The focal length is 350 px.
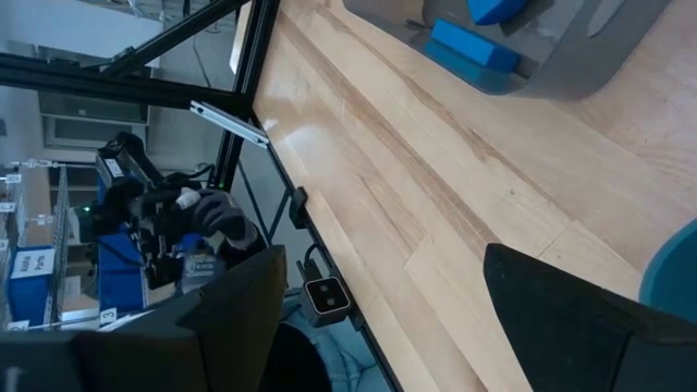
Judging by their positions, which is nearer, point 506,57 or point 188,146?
point 506,57

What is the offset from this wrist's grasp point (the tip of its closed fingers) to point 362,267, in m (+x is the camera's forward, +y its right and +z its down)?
(0.284, 0.003, 0.059)

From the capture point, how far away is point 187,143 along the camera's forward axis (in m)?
3.66

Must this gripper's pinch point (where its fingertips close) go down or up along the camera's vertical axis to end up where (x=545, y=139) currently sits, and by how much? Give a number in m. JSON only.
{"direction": "up", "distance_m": 0.057}

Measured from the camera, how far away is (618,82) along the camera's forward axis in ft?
0.65

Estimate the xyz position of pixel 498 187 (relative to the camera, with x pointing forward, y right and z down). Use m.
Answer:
(0.258, 0.109, -0.007)

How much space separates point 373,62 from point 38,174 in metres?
4.01

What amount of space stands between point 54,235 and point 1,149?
1.65 m

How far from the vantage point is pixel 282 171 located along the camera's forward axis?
55.7 centimetres

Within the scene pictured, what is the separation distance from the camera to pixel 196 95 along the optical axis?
60.5 cm

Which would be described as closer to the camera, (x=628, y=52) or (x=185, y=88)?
(x=628, y=52)

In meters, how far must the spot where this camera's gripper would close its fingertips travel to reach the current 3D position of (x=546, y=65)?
0.12

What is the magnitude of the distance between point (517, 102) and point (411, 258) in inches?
6.39

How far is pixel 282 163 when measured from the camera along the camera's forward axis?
557 millimetres

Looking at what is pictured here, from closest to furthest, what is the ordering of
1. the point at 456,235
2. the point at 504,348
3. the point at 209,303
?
the point at 209,303 < the point at 504,348 < the point at 456,235

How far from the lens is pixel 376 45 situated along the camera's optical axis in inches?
14.45

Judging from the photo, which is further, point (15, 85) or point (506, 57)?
point (15, 85)

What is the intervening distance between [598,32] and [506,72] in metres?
0.08

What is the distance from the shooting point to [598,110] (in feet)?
0.67

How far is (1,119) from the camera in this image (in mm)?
3614

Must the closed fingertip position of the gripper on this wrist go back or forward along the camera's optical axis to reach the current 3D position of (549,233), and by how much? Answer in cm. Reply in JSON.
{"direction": "forward", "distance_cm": 11.9}

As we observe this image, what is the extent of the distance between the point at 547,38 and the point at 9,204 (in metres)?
3.66

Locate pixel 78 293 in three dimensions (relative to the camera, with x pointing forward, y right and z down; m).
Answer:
(2.691, -2.087, 0.737)

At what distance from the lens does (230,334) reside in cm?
6.8

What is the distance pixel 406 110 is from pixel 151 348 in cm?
31.5

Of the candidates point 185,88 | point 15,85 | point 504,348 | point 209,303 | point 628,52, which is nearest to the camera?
point 209,303

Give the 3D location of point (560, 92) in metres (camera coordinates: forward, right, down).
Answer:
(0.183, 0.110, -0.055)
